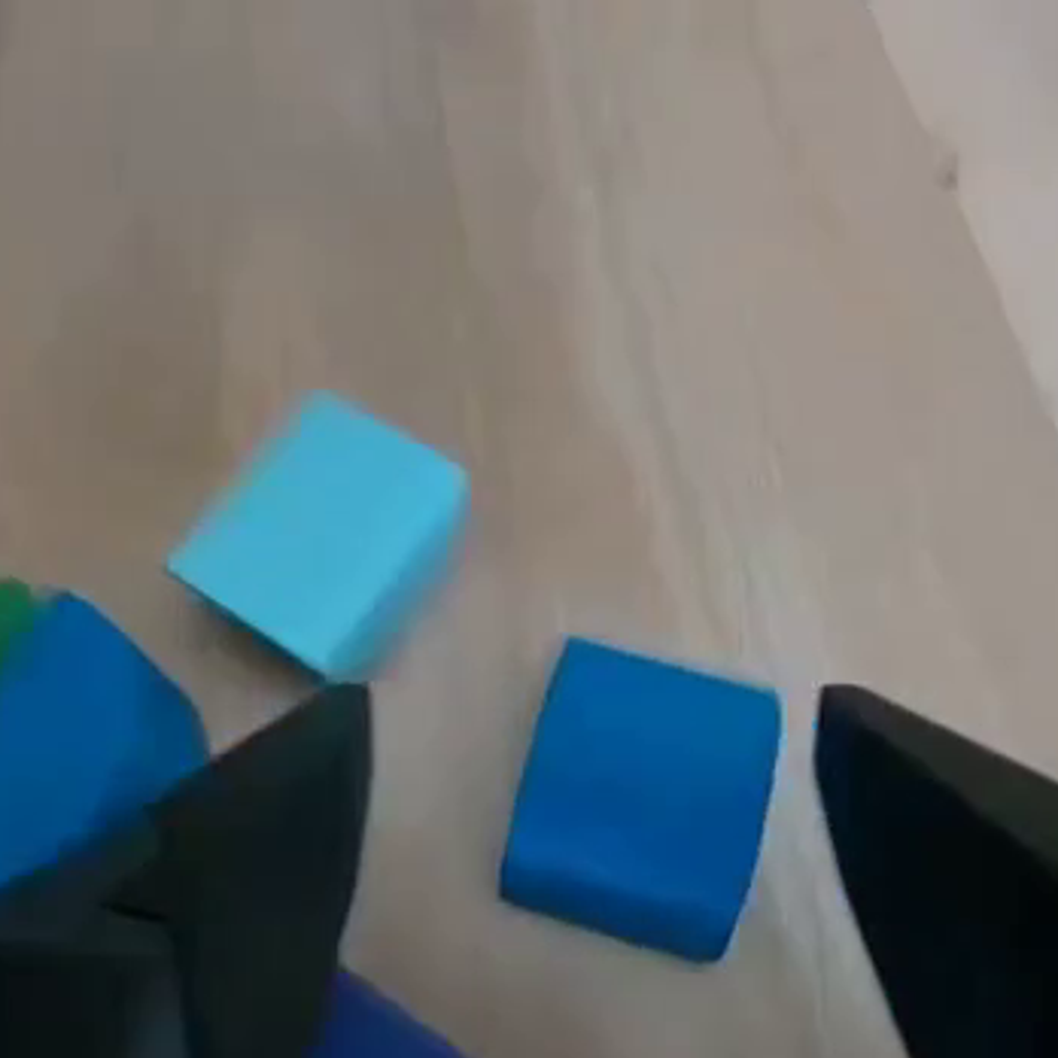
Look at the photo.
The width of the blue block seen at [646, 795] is 31 mm.
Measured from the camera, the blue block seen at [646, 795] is 127 mm away.
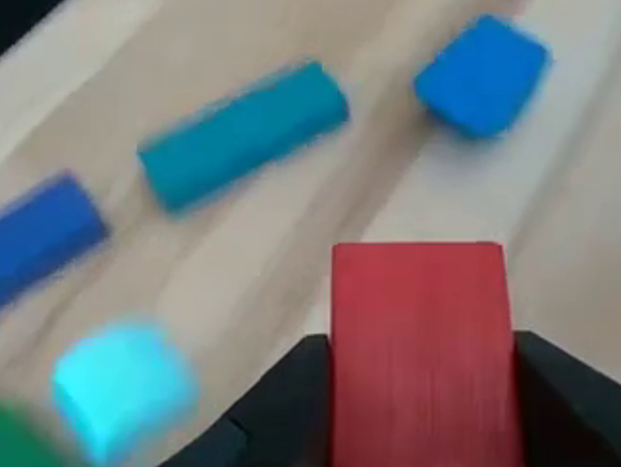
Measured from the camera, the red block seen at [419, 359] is 97 mm away.
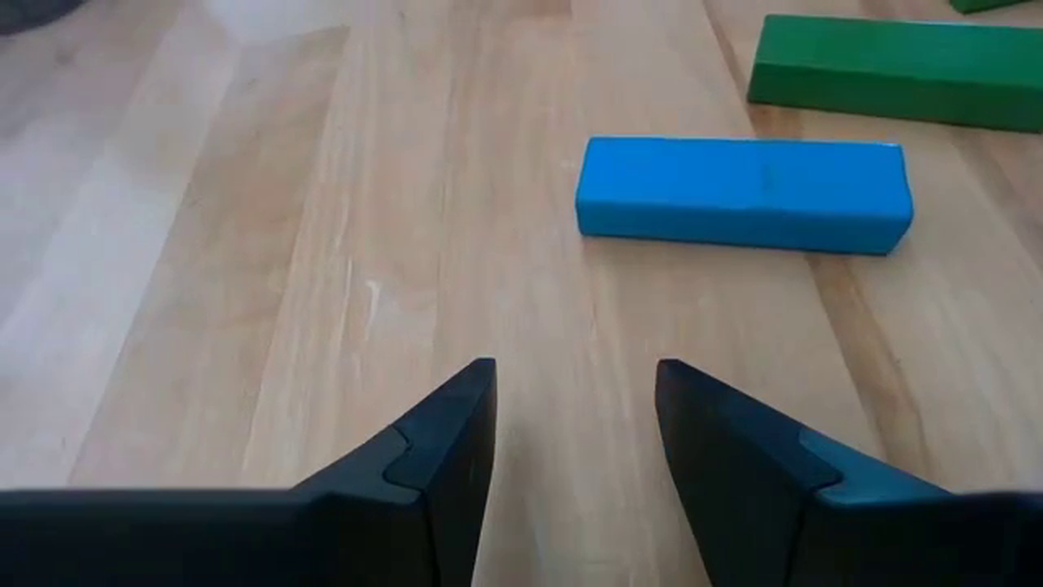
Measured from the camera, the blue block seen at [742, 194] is 126 mm away.
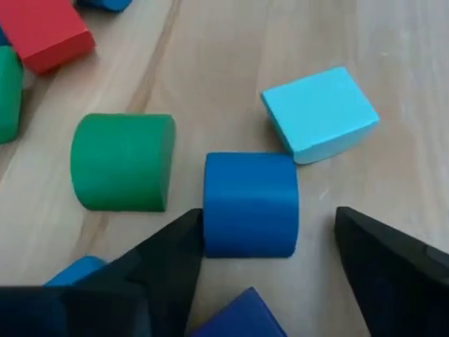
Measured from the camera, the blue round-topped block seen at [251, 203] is 92 mm away.
